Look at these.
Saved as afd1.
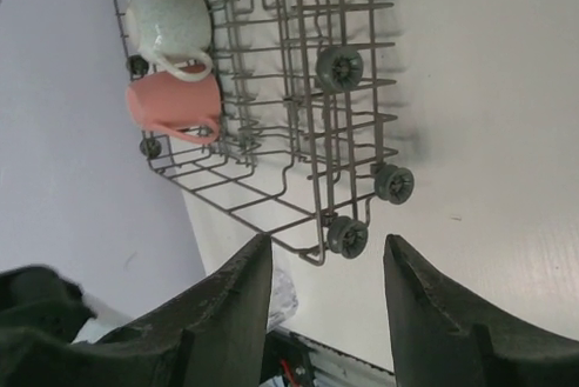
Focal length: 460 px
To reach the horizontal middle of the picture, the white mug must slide right.
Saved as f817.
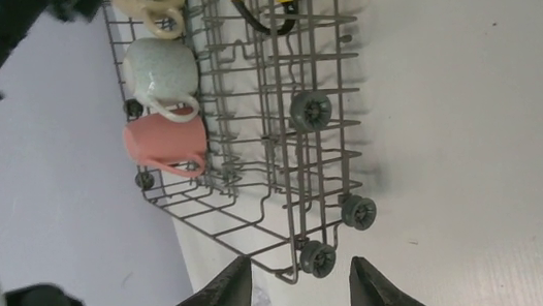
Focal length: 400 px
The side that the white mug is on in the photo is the left.
